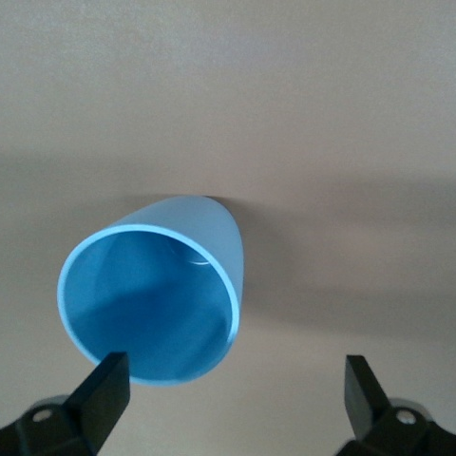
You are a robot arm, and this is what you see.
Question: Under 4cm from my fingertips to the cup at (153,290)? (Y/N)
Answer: N

